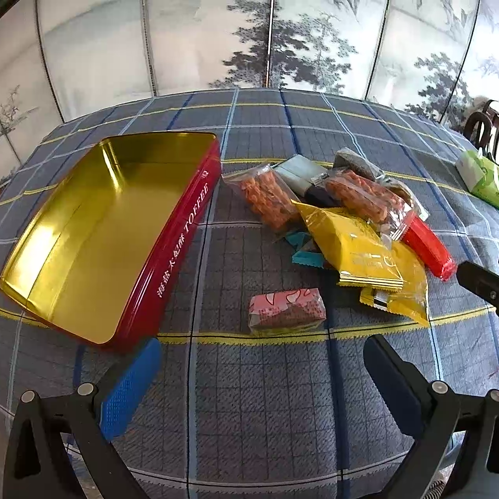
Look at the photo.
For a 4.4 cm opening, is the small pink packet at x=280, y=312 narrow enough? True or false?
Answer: True
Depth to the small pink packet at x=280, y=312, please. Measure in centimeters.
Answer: 15.1 cm or so.
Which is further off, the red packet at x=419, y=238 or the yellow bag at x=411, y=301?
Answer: The red packet lies farther out.
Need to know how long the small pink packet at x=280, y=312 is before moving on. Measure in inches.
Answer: Best guess, 1.9 in.
